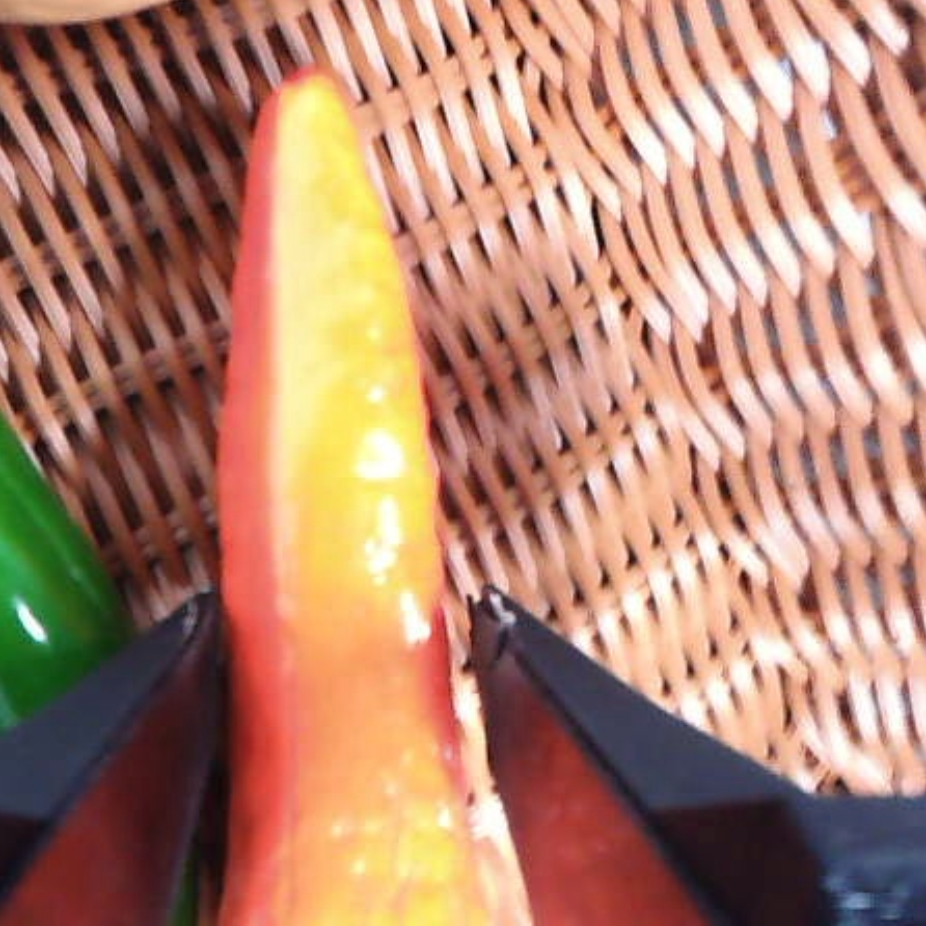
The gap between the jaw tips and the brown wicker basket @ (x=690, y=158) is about 8.5 centimeters.
